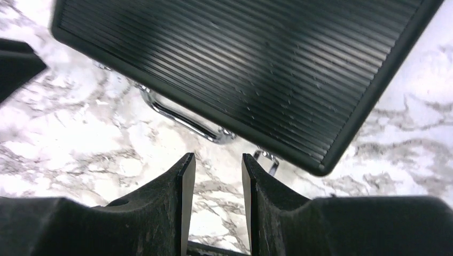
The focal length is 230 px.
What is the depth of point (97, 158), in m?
0.321
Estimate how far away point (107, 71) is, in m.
0.290
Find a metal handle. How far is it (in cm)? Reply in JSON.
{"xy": [220, 137], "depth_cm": 25.5}
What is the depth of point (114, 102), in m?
0.296
